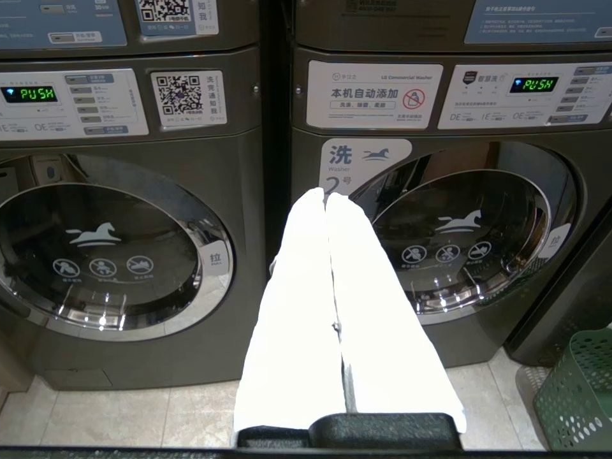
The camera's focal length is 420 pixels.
the spot at [603, 393] distance from viewpoint = 129.7cm.
Euclidean the spot at [67, 264]–the tiled floor near [134, 414] = 58.5cm.
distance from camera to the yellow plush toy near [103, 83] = Not in view.
the spot at [502, 370]/the spot at [261, 80] closer to camera = The spot at [261, 80].
